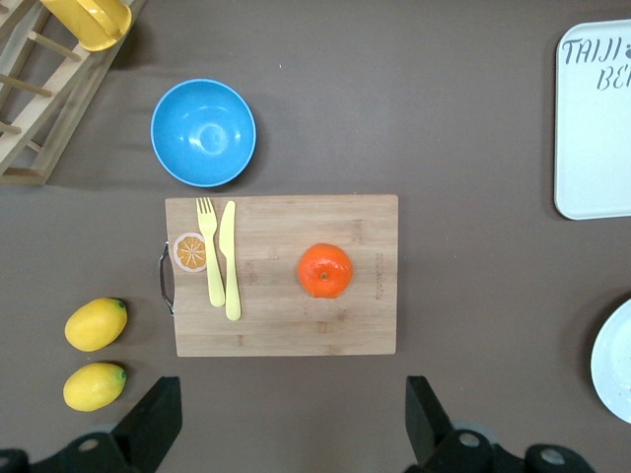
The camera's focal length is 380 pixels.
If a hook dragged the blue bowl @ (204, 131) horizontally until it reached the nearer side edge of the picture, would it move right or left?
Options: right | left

left

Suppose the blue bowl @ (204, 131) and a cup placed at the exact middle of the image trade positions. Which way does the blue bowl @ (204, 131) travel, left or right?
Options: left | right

right

